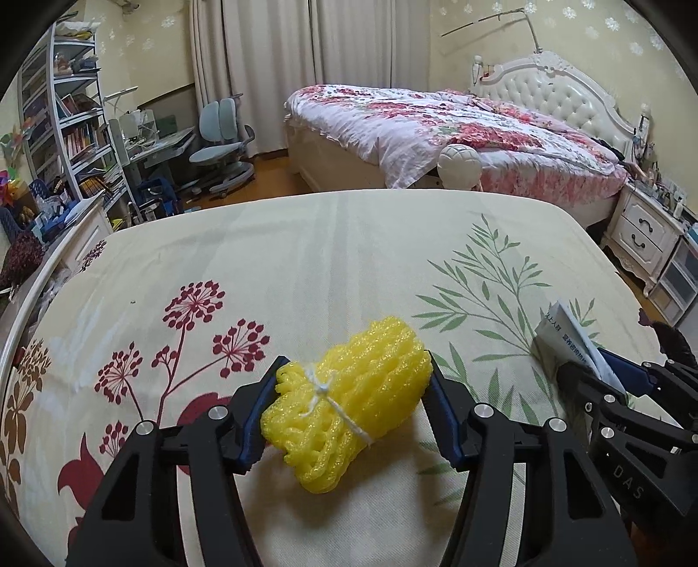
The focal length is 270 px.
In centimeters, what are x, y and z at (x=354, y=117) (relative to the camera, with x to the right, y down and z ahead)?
(1.2, -59.0, 75.9)

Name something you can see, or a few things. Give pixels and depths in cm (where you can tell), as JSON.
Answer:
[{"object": "pink floral quilt", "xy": [436, 127], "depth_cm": 53.3}, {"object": "desk chair", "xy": [222, 144], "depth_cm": 183.1}, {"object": "white nightstand", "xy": [641, 235]}, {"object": "floral bedsheet", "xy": [305, 271], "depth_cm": 20.1}, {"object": "wrapper", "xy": [567, 340], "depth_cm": 11.5}]

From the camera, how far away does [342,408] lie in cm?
7.9

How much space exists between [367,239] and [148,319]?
7.86 inches

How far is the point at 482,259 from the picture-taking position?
20.2 centimetres

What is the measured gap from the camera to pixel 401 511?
88 millimetres

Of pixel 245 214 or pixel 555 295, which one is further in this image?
pixel 245 214

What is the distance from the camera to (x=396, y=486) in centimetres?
9.7

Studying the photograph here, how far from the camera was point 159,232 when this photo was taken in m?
0.27

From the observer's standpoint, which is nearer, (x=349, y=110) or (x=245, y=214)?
(x=245, y=214)

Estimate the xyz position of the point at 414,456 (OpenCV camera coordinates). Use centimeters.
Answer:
(3.0, 7.6, 10.6)

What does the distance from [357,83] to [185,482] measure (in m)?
3.00

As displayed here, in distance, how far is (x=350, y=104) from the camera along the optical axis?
0.91m

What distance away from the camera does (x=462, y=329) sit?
0.16 m

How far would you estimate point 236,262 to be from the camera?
215 mm

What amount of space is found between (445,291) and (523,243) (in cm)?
12.1

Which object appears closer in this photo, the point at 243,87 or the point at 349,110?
the point at 349,110

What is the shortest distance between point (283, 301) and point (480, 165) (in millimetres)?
464
